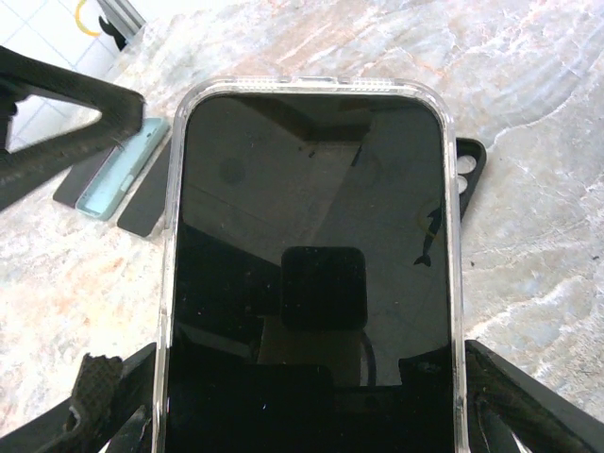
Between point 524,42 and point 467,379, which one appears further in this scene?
point 524,42

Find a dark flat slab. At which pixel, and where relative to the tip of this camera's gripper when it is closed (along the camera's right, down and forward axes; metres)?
(143, 203), offset (-0.177, -0.060, 0.305)

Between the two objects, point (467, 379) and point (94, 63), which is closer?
point (467, 379)

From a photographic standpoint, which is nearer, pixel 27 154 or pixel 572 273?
pixel 27 154

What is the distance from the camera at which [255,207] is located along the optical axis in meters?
0.095

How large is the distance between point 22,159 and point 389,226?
12.8cm

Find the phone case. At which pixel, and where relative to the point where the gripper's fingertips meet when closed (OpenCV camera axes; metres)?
(168, 283), offset (-0.035, -0.021, -0.005)

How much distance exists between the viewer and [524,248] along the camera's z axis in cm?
21.7

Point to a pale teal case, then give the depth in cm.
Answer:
[123, 170], 46.8 cm

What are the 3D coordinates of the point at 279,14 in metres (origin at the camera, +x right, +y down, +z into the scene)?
(-0.035, -0.287, 0.496)

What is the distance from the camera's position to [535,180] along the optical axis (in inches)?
9.19

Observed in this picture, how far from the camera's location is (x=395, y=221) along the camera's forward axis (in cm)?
9.2

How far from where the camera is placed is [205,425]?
3.33 inches

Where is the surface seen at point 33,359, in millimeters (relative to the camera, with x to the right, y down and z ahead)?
(-273, 132, 366)

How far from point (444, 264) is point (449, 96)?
25.1cm

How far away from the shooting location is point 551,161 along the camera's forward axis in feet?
0.770

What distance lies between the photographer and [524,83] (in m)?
0.272

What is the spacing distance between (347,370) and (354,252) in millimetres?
28

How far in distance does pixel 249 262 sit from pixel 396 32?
0.359 metres

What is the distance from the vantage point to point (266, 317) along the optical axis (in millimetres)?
89
